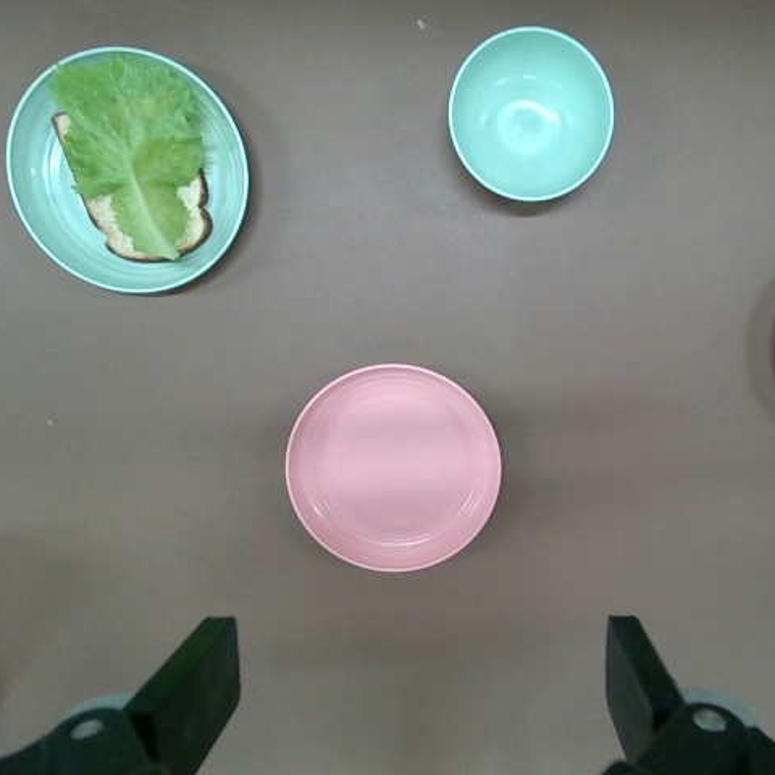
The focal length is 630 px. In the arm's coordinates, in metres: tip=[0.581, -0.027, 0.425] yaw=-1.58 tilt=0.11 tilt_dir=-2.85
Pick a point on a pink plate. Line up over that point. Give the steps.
Pink plate: at (391, 451)
Spot straight below the gripper: (437, 379)
Gap right in the image ≈ -0.046 m
Gap up in the image ≈ -0.071 m
Image right, in the arm's axes = (cos(yaw), sin(yaw)) = (cos(-1.58), sin(-1.58)) = (-0.009, -1.000)
Image up, in the arm's axes = (-sin(yaw), cos(yaw)) = (1.000, -0.009)
Move = gap right · image right + gap up · image up = -0.046 · (-0.009, -1.000) + (-0.071) · (1.000, -0.009) = (-0.071, 0.047) m
Target = tip + move = (0.581, -0.027) + (-0.071, 0.047) = (0.510, 0.020) m
Distance to move = √((-0.071)² + 0.047²) = 0.085 m
Lined up before moving (within 0.02 m)? 0.085 ≥ 0.02, so no
